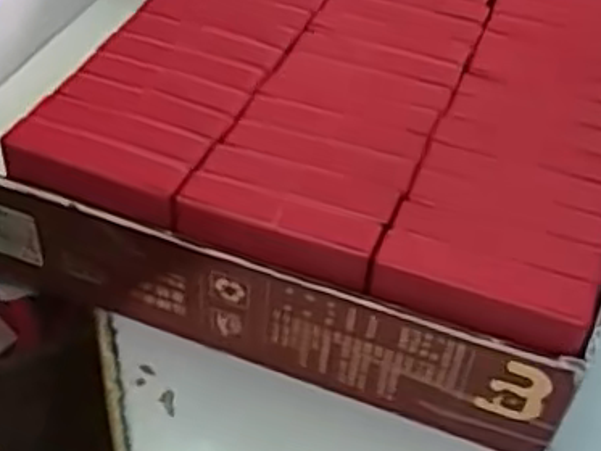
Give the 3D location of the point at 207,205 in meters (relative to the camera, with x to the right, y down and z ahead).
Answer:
(-0.042, -0.009, 0.404)

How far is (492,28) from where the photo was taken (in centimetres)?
52.4

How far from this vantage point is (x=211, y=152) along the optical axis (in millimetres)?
430

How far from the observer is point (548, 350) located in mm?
376

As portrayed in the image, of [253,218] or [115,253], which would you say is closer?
[253,218]

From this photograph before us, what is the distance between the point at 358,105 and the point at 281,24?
3.04 inches

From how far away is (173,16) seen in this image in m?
0.52

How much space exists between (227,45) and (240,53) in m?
0.01

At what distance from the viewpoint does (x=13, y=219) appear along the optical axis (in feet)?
1.50

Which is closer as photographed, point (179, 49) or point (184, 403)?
point (184, 403)

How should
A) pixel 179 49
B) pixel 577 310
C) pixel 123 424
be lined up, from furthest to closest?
pixel 179 49 > pixel 123 424 > pixel 577 310

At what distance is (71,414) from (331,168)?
1.385ft

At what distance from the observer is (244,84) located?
1.551 feet

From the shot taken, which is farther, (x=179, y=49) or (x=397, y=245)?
(x=179, y=49)

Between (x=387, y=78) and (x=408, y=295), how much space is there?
14.5 centimetres

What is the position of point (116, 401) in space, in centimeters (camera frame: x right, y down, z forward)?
(-9.0, 8.6, 44.3)

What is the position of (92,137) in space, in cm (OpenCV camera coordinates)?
(-9.9, -4.2, 43.1)

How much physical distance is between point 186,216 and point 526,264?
0.15 m

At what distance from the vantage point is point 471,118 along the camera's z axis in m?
0.46

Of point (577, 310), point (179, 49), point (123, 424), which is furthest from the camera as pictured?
point (179, 49)

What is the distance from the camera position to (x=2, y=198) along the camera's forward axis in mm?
447

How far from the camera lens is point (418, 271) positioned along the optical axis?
38.8cm

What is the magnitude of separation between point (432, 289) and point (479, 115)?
11.8 centimetres
